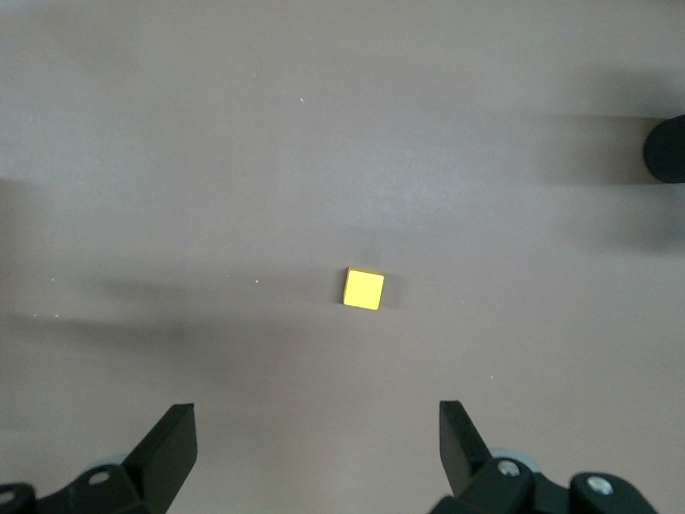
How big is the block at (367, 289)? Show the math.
Real span ~ 5.5 cm
Opposite edges: (343, 285), (382, 292)
Span in the image = sqrt((382 - 343)**2 + (292 - 285)**2) = 40 px
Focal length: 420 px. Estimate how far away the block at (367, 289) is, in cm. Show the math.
Depth = focal length * real span / span in the image = 420 * 5.5 / 40 = 57.8 cm
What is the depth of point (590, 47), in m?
0.590
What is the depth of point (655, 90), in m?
0.596
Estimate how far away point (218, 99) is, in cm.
59.8
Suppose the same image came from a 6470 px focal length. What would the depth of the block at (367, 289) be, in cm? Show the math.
Depth = focal length * real span / span in the image = 6470 * 5.5 / 40 = 889.6 cm
